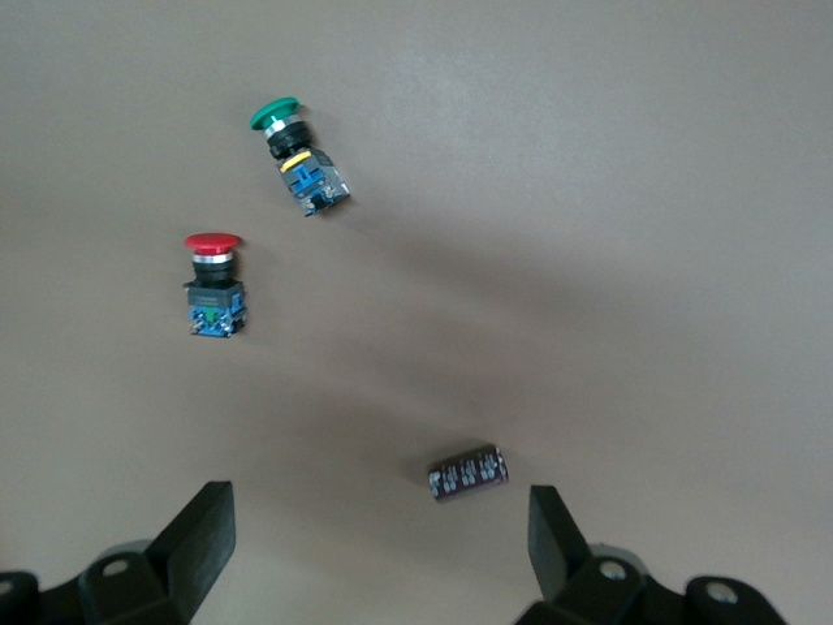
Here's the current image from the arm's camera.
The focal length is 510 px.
Operator: Hey, the gripper's getting a bit close to the small dark component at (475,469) — which way should it scoot sideways to back off? Format: JSON
Robot: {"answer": "left"}
Operator: Relative to the red button, tell me if the small dark component is right or left in the image. Format: JSON
Robot: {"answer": "right"}
Operator: To narrow the gap to the red button, which vertical direction should the gripper move in the picture? Format: JSON
Robot: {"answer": "up"}
